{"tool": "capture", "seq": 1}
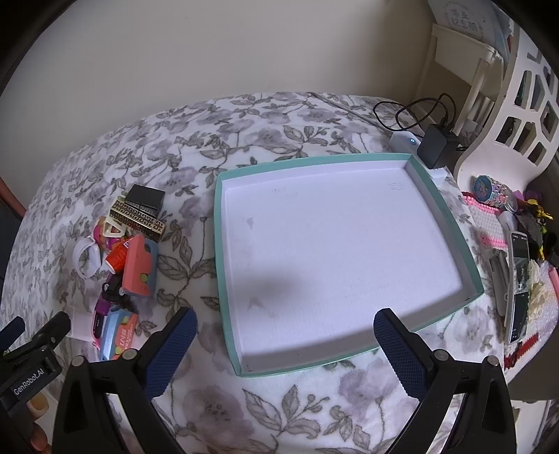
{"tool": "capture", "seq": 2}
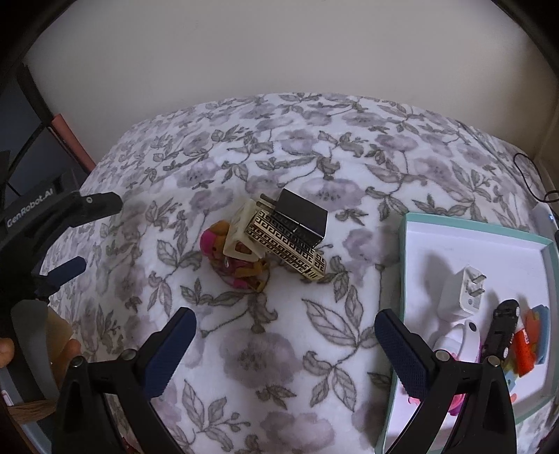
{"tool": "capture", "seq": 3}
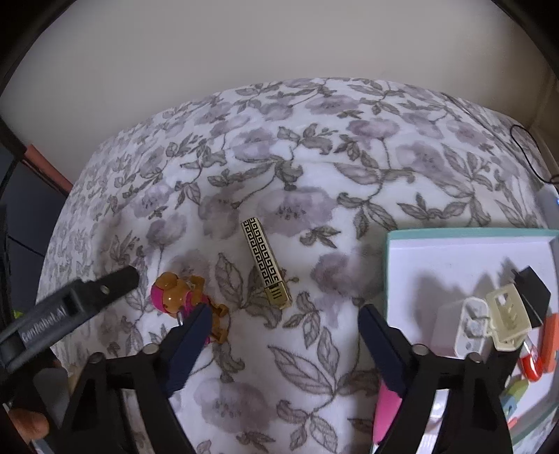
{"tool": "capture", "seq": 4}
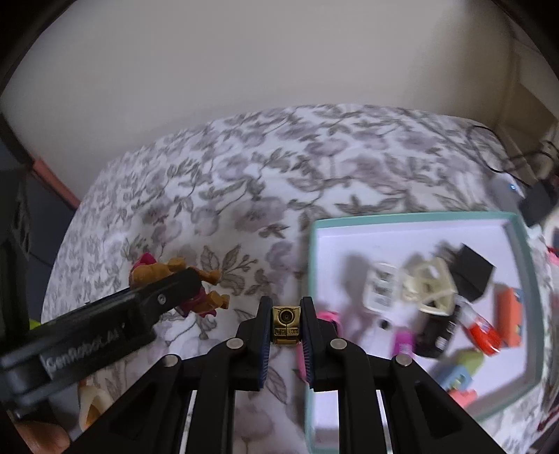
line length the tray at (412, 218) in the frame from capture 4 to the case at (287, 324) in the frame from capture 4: 181 mm
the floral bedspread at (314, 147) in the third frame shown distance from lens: 224 mm
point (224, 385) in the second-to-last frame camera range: 155 mm
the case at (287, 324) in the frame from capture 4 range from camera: 106 mm
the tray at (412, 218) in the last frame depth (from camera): 200 mm
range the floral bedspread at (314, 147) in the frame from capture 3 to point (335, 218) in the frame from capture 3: 95 mm
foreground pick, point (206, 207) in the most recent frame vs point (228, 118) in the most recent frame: Point (206, 207) in the most recent frame
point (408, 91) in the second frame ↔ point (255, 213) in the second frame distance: 425 mm
